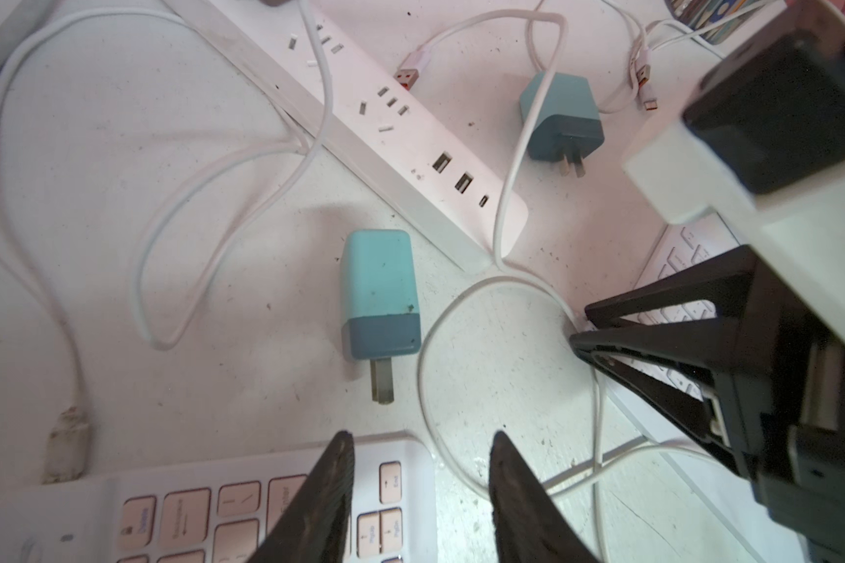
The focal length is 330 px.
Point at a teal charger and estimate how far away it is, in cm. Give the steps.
Location: (381, 332)
Edges: (343, 317), (419, 315)
Span in pixels = sqrt((419 - 343)**2 + (317 - 315)**2) = 76 px
Real span ~ 2.8 cm
Depth = focal length * real span / span in pixels = 330 * 2.8 / 76 = 12.2 cm
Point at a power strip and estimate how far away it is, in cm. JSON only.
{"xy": [388, 137], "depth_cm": 15.5}
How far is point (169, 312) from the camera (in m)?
0.134
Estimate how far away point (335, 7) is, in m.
0.195
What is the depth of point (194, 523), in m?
0.118
